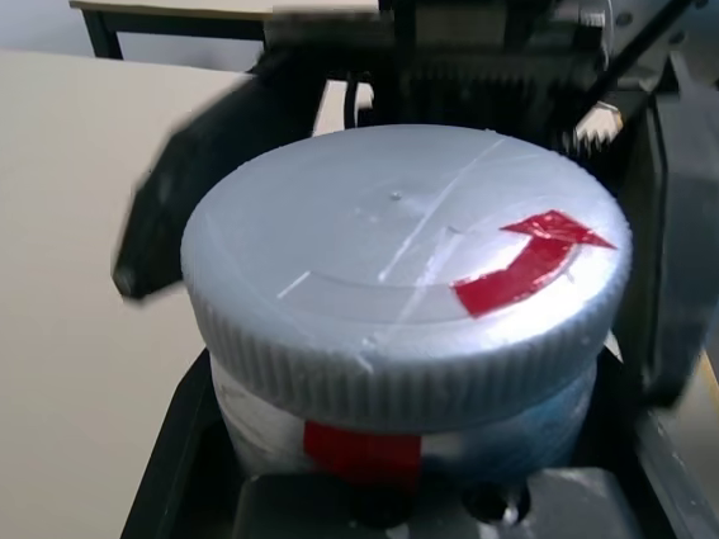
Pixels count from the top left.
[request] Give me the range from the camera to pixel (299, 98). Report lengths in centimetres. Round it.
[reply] Somewhere near 14 centimetres.
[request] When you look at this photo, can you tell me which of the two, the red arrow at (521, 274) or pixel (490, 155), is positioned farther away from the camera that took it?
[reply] Pixel (490, 155) is the farther one.
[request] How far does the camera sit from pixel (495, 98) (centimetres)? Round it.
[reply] It's about 14 centimetres away.
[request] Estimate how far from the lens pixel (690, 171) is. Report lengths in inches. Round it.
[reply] 4 inches or so.
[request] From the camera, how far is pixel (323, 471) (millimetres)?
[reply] It's 64 millimetres away.
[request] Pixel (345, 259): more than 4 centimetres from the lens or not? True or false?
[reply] True
